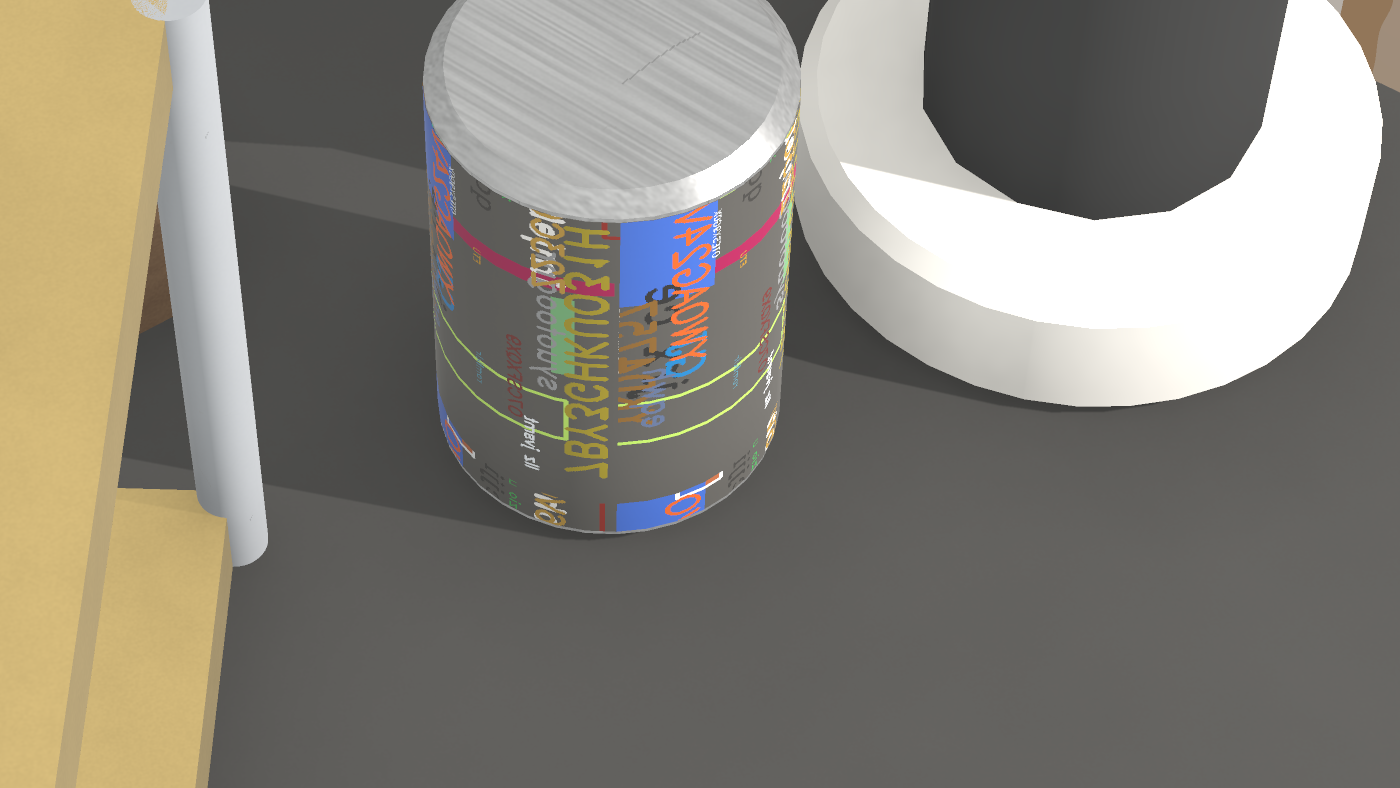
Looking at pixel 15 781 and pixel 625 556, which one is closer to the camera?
pixel 15 781

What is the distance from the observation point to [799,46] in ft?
2.929

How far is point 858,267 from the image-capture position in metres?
0.827

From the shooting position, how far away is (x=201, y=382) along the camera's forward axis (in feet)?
2.454

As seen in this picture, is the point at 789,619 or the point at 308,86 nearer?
the point at 789,619

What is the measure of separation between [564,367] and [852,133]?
4.24 inches

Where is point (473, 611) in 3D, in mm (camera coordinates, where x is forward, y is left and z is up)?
(792, 47, -45)

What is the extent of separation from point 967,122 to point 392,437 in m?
0.141

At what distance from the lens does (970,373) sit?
0.824 metres

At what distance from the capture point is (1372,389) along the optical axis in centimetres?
83.4

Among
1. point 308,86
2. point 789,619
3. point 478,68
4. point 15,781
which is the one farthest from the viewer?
point 308,86

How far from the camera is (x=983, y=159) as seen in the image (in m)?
0.817

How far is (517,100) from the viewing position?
732mm

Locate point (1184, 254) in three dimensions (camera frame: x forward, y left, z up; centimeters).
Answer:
(81.0, -10.4, 3.0)

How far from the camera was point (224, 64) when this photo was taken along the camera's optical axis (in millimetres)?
885

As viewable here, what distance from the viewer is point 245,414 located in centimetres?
76.1

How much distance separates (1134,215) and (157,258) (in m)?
0.211

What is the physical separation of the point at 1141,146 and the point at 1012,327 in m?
0.047

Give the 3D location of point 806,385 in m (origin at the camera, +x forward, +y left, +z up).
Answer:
(0.831, -0.023, 0.002)

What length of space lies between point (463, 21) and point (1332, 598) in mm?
221

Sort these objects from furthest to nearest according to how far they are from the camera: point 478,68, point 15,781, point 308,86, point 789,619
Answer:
point 308,86 → point 789,619 → point 478,68 → point 15,781

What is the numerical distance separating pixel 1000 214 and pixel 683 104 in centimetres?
10.9

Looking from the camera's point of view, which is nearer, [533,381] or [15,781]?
[15,781]
